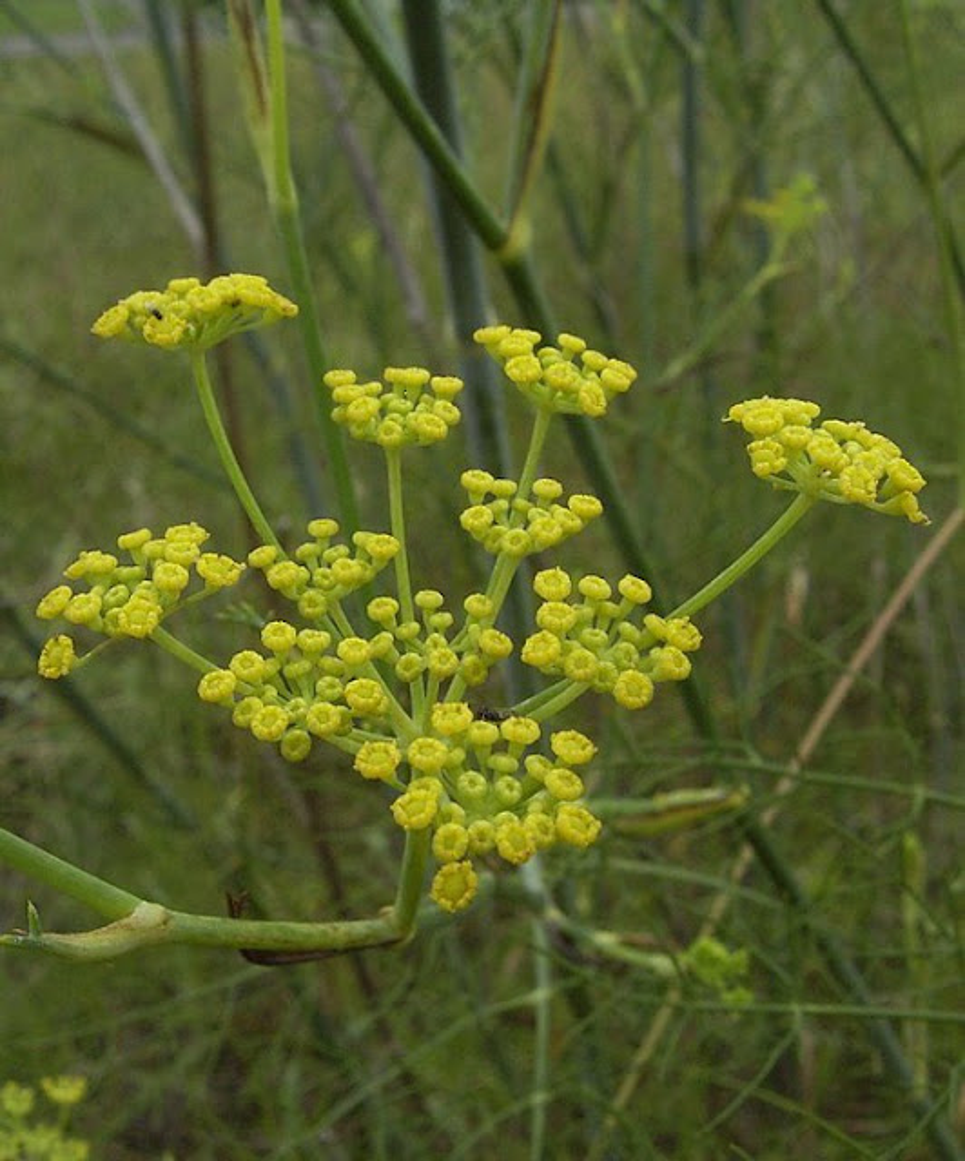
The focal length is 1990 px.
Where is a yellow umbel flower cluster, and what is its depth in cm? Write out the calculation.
Pixel: (131, 588)
Edge pixels: (40, 653), (220, 554)
Span in pixels = sqrt((220 - 40)^2 + (653 - 554)^2) = 205 px
Physical span ≈ 1.5 cm
Depth = focal length * physical span / span in pixels = 1990 * 1.5 / 205 = 14.6 cm
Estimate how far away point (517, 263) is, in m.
0.173
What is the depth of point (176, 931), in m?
0.134
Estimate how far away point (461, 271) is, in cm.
19.5
